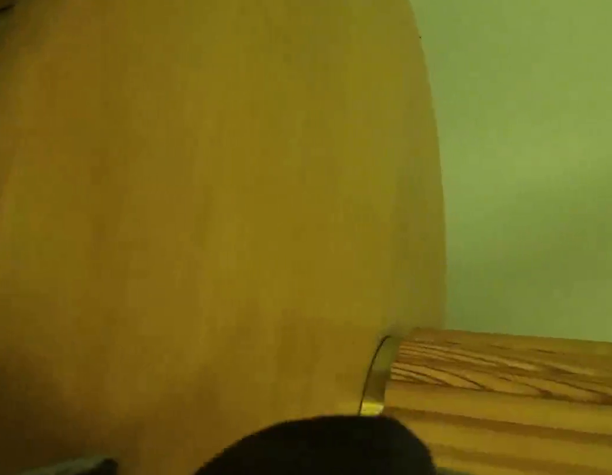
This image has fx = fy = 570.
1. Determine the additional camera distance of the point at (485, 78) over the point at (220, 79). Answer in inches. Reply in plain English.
The gap is 15.0 inches.
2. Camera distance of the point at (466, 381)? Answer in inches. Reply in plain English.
10.6 inches from the camera.
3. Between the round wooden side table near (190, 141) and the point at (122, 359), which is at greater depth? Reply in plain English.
Looks like the round wooden side table near (190, 141).
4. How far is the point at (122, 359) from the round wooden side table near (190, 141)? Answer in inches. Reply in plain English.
Estimated: 2.3 inches.
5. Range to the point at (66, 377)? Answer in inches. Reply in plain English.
About 4.1 inches from the camera.
